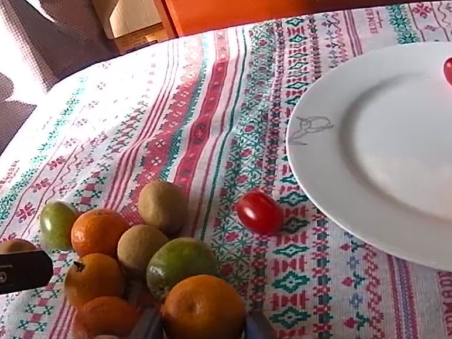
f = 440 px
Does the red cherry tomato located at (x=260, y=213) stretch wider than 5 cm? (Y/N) N
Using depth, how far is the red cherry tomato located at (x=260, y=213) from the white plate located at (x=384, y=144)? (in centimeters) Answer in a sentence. The distance separating the red cherry tomato located at (x=260, y=213) and the white plate located at (x=384, y=144) is roughly 8.5 cm.
